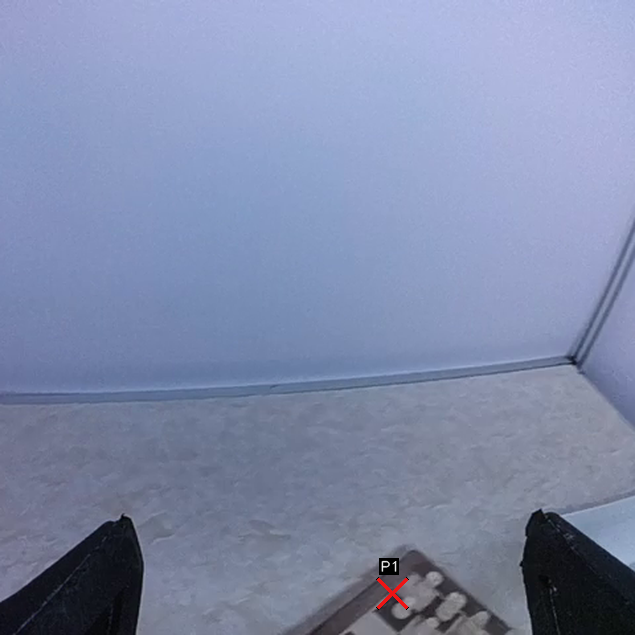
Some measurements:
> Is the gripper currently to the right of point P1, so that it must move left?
No.
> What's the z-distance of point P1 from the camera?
About 0.376 m.
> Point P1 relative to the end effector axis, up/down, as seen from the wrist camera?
Down by 0.305 m.
